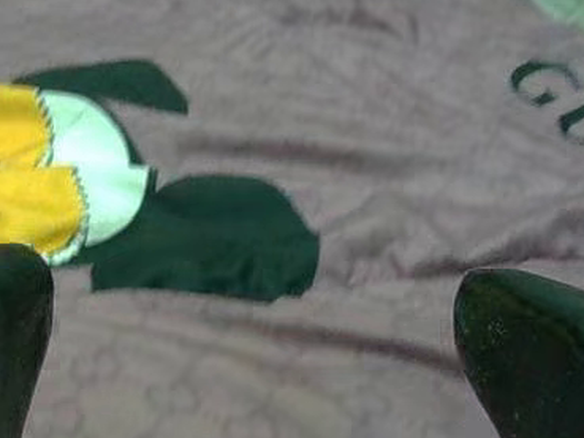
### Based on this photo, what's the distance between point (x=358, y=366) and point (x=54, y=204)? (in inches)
approximately 6.0 inches

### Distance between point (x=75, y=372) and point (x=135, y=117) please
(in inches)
approximately 7.0 inches

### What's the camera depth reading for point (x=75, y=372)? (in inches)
approximately 7.9 inches

